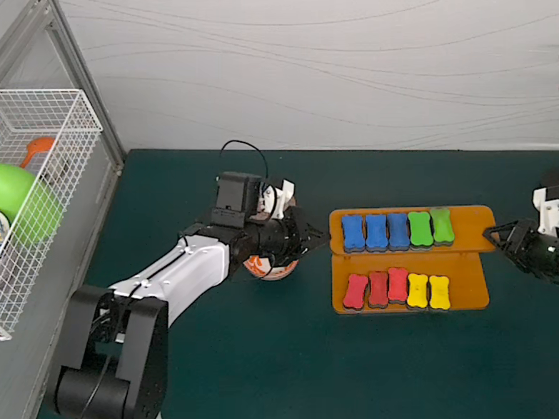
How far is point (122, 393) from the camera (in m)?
0.48
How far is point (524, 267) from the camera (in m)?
0.84
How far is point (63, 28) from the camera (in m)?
0.99
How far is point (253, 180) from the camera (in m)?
0.77
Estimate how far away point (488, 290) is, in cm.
99.6
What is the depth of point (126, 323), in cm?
52.7
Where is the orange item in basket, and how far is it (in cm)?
(36, 145), 78.3 cm
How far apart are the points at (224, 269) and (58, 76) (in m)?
0.64
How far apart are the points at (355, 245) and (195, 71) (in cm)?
51.9
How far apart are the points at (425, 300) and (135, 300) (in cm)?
57.6
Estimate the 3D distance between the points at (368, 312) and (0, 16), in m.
0.80
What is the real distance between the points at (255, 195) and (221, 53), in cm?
42.2
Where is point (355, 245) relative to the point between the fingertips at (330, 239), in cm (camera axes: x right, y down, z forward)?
4.4, 0.8, -2.8
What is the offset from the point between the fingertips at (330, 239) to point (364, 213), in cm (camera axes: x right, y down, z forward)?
6.0, -4.5, 0.8
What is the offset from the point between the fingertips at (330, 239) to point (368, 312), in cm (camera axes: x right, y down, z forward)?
7.0, 14.0, 6.5
